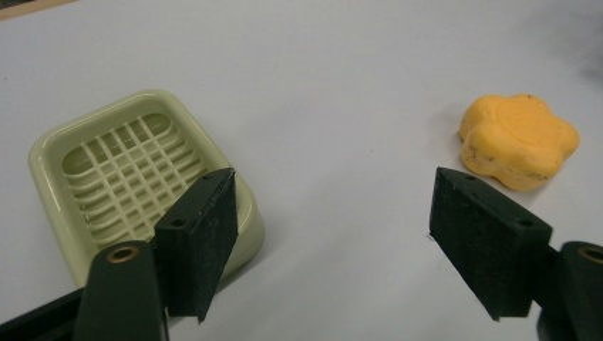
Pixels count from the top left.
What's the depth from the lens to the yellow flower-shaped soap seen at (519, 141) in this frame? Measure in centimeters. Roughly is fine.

Approximately 18 centimeters.

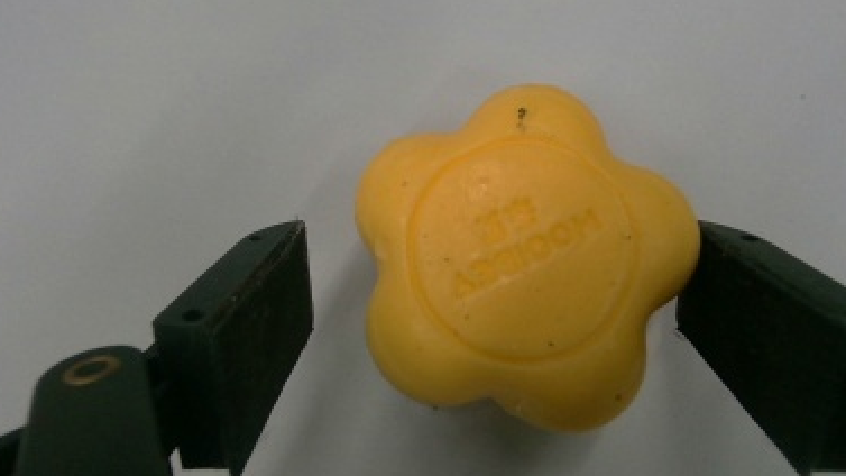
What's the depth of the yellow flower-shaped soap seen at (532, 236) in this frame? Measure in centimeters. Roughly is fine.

Approximately 8 centimeters.

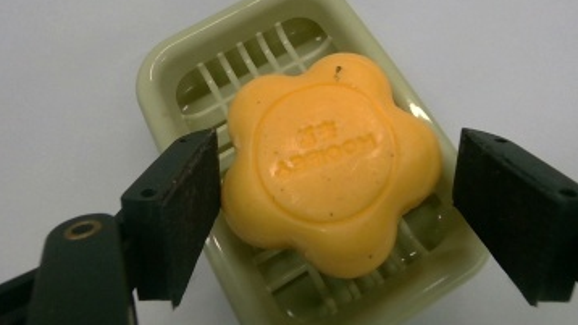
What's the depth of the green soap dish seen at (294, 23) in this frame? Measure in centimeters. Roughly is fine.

Approximately 14 centimeters.

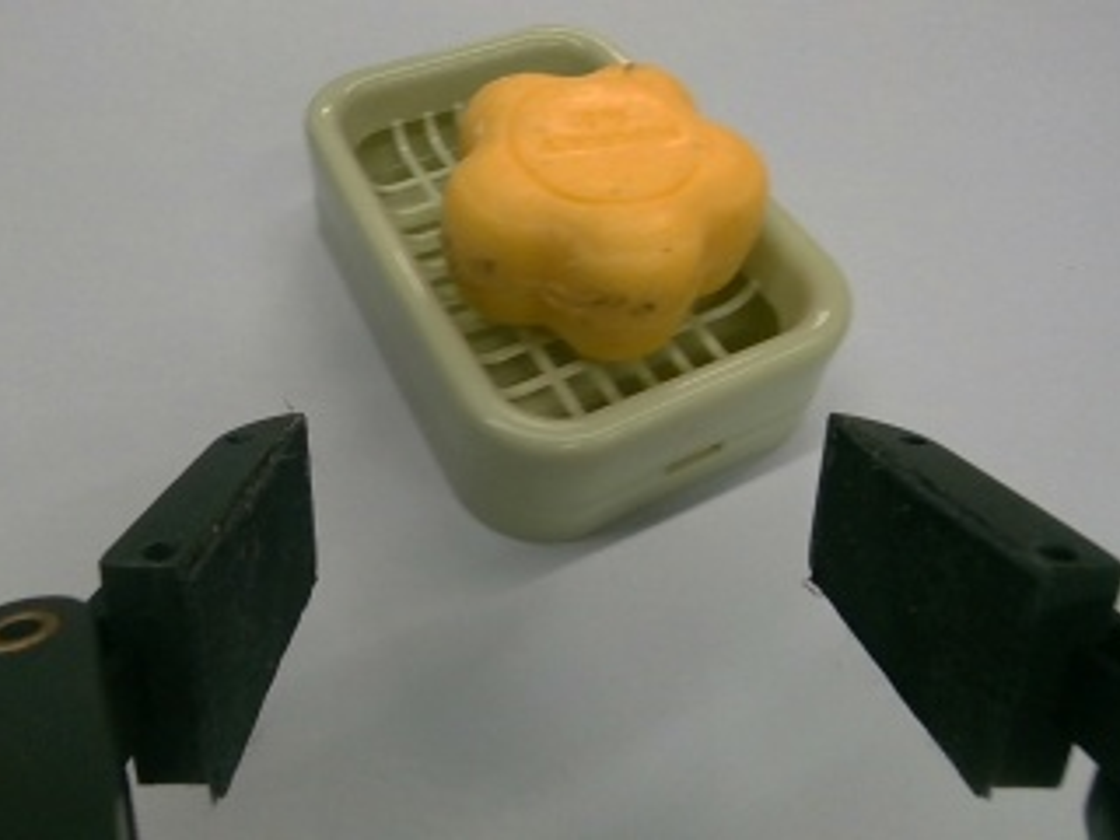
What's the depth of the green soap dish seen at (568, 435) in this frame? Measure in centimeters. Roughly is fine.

Approximately 13 centimeters.

